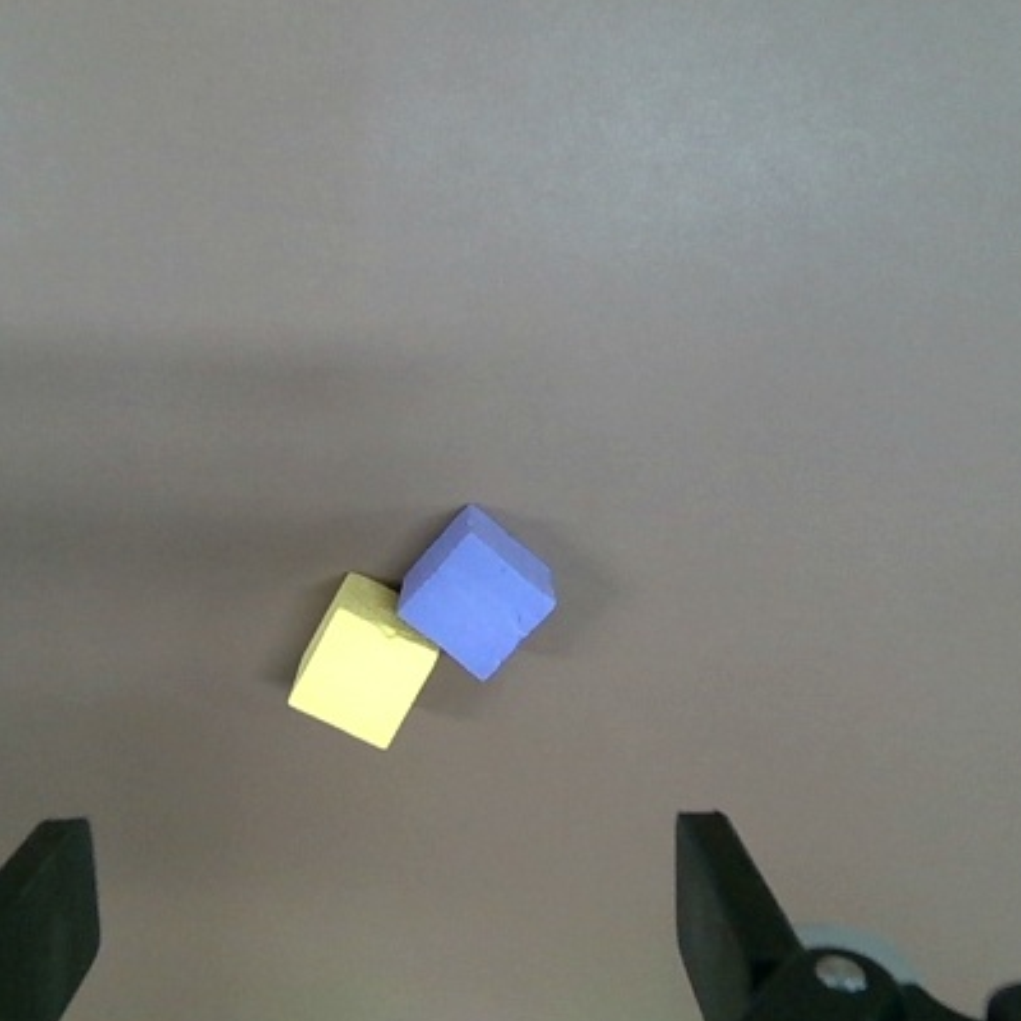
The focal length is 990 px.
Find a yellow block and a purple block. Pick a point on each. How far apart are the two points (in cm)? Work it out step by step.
Yellow block: at (363, 670), depth: about 51.5 cm
Purple block: at (478, 593), depth: about 50.2 cm
Difference in the image plane: about 7.3 cm
Depth difference = 51.5 - 50.2 = 1.3 cm
Distance = sqrt(difference in the image plane^2 + depth difference^2) = sqrt(7.3^2 + 1.3^2) = 7.4 cm
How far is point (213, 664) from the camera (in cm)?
57.9
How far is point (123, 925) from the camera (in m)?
0.622
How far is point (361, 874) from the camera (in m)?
0.609
